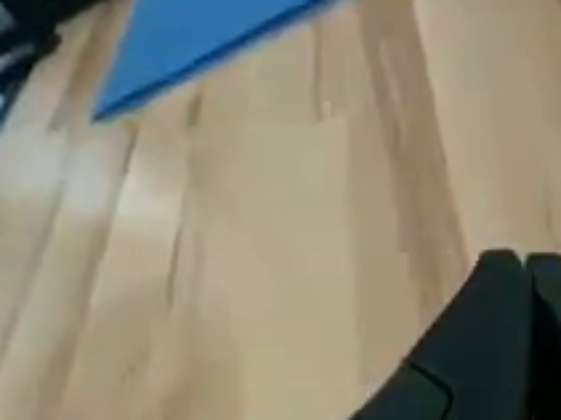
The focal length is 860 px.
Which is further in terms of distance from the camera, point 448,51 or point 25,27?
point 25,27

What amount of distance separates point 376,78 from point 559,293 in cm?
33.2

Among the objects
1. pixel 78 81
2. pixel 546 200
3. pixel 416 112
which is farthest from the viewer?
pixel 78 81

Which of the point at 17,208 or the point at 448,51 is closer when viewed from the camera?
the point at 448,51

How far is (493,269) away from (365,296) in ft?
0.688

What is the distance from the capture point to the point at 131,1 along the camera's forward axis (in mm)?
716

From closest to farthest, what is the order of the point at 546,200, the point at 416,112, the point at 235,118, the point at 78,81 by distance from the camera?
the point at 546,200, the point at 416,112, the point at 235,118, the point at 78,81

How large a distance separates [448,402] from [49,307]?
1.268 ft

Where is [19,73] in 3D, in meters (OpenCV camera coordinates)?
(-0.202, -0.110, 0.731)

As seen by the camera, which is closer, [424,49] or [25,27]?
[424,49]

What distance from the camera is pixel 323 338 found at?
0.995 feet

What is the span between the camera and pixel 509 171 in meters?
0.306

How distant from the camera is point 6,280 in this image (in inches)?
18.89

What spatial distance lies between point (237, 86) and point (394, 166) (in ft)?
0.541

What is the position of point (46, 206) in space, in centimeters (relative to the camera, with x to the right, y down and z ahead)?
(-12.7, -0.3, 51.8)

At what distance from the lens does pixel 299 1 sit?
0.521 metres

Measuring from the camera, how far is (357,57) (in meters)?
0.438

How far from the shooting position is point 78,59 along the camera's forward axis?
0.681 metres

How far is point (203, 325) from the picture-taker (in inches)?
13.78

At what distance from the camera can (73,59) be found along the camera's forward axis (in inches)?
27.13

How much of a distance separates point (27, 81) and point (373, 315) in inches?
19.30

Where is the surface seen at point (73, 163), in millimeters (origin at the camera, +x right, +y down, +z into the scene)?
(-119, -29, 544)

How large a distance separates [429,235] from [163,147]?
0.218 m
